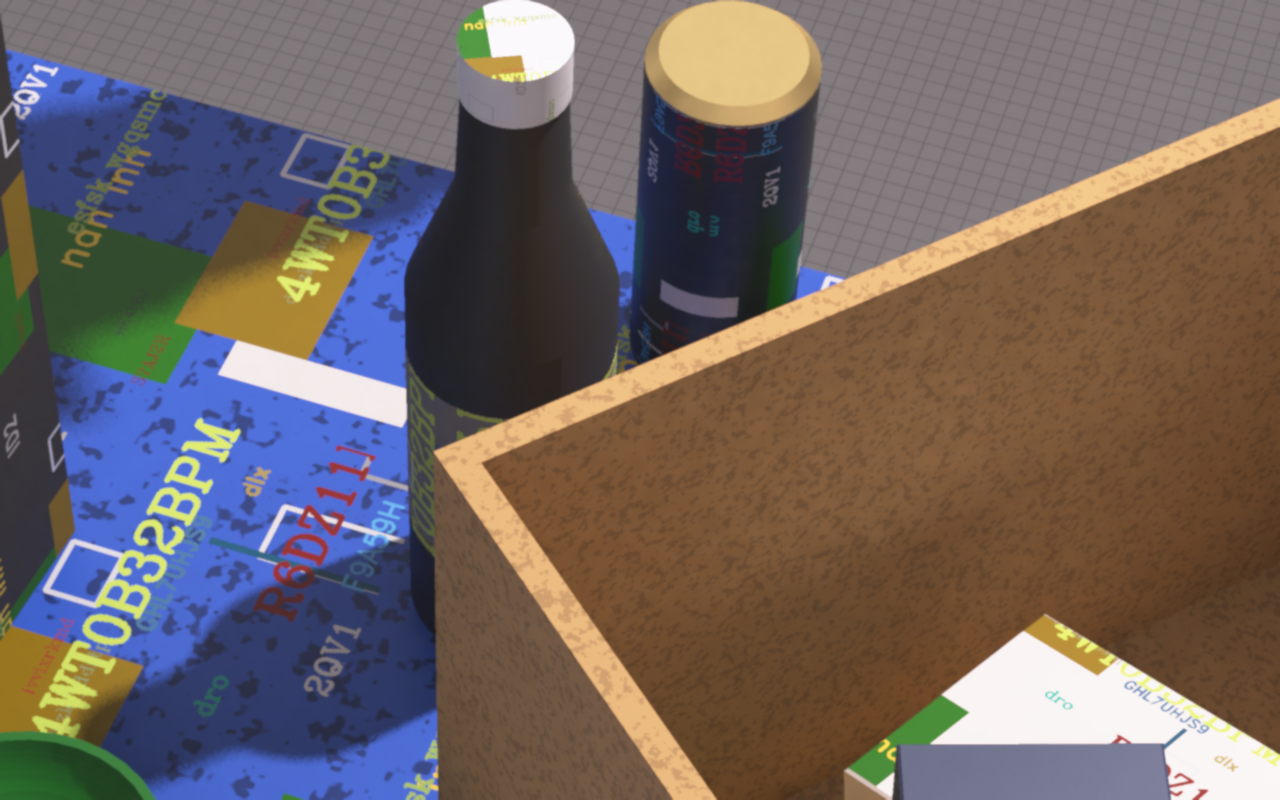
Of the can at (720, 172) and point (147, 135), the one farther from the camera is point (147, 135).
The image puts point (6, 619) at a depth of 101.8 cm.
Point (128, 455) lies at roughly 106.8 cm from the camera.
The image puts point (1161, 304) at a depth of 90.3 cm.
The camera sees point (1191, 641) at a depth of 103.3 cm.
